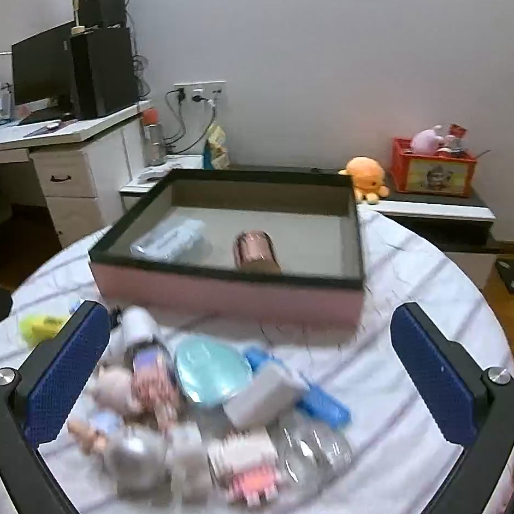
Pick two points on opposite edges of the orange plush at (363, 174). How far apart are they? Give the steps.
Real size ≈ 17.7 cm
Edges: (353, 158), (379, 199)
Size in pixels = √((379 − 353)² + (199 − 158)²) = 49 px
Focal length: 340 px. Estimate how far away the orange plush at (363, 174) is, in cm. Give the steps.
Depth = focal length × real size / size in pixels = 340 × 17.7 / 49 = 122.8 cm
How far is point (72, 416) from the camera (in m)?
0.207
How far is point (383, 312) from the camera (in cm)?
30.0
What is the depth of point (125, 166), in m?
1.335
